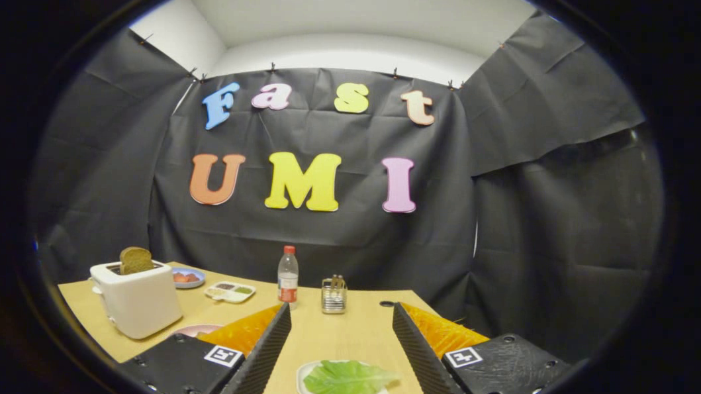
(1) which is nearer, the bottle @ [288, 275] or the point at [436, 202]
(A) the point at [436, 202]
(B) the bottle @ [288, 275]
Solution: B
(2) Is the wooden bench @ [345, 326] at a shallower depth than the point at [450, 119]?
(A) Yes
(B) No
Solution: A
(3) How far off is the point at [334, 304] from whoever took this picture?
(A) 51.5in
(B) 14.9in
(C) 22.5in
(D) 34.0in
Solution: C
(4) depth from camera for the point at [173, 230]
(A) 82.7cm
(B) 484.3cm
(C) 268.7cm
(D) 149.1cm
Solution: A
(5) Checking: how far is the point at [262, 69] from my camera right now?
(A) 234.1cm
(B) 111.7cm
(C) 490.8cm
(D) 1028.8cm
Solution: B
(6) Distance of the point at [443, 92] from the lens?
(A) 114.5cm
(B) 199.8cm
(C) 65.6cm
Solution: A
